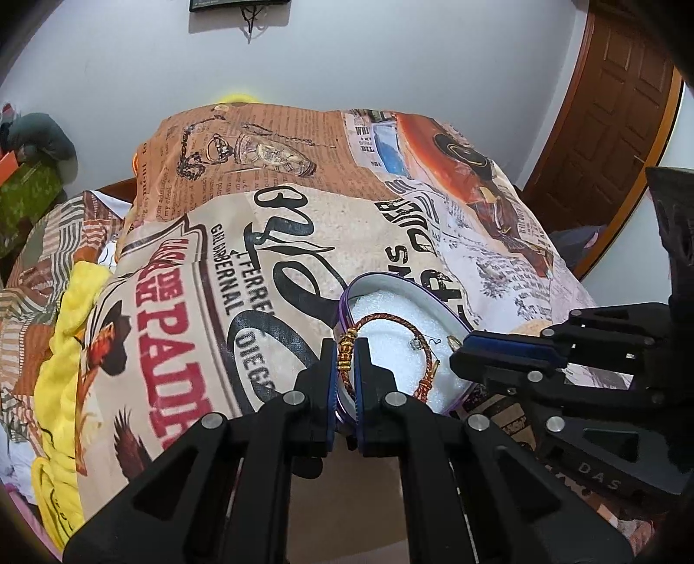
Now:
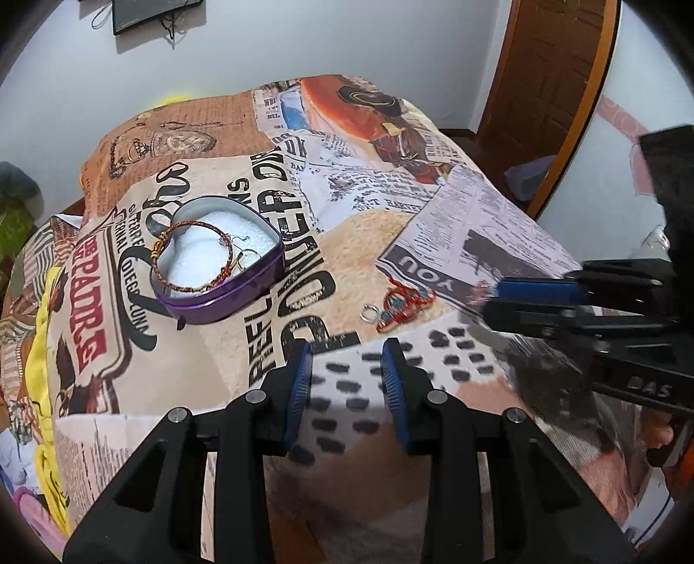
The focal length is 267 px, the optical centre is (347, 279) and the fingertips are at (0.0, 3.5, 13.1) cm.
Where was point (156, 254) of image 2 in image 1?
[346, 361]
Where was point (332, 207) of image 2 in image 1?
[492, 305]
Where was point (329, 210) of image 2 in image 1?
[492, 309]
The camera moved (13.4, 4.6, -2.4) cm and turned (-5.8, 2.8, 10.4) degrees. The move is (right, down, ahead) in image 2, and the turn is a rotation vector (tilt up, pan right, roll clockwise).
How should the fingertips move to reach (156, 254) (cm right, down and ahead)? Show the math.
In image 1: (346, 361)
Lens distortion: too large to triangulate
Depth by eye ≈ 15.1 cm
Right of the camera ≈ -13.4 cm
Down from the camera ≈ -1.7 cm
Offset = (right, down, depth) − fingertips = (-13.4, -1.7, 15.1) − (0.0, 3.5, 13.1) = (-13.4, -5.2, 2.0) cm
Would the fingertips close on that exact spot? no
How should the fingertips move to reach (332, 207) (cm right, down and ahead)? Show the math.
In image 1: (492, 305)
Lens distortion: too large to triangulate
Depth by eye ≈ 24.5 cm
Right of the camera ≈ -1.5 cm
Down from the camera ≈ -6.8 cm
Offset = (right, down, depth) − fingertips = (-1.5, -6.8, 24.5) − (0.0, 3.5, 13.1) = (-1.5, -10.3, 11.4) cm
Would the fingertips close on that exact spot? no
